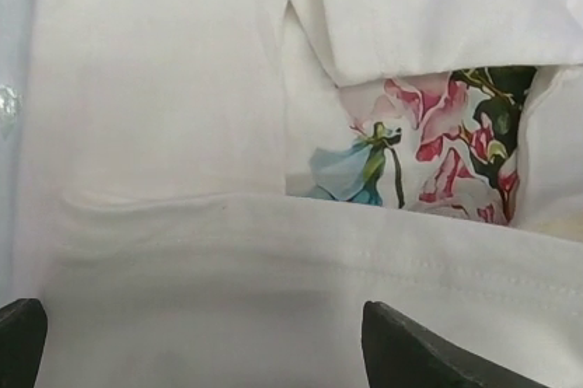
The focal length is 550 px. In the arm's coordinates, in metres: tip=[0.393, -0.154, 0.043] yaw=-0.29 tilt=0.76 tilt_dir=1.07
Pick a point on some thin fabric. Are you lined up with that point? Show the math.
Thin fabric: at (255, 52)
Spot straight below the gripper: (194, 302)
Gap right in the picture ≈ 0.020 m
Gap up in the picture ≈ 0.075 m
Picture right, in the arm's axes = (cos(yaw), sin(yaw)) = (cos(-0.29), sin(-0.29)) = (0.958, -0.286)
Picture up, in the arm's axes = (-sin(yaw), cos(yaw)) = (0.286, 0.958)
Move = gap right × picture right + gap up × picture up = 0.020 × (0.958, -0.286) + 0.075 × (0.286, 0.958) = (0.041, 0.066) m
Target = tip + move = (0.393, -0.154) + (0.041, 0.066) = (0.434, -0.088) m
Distance to move = √(0.041² + 0.066²) = 0.078 m
Lined up (within 0.02 m)? 0.078 ≥ 0.02, so no
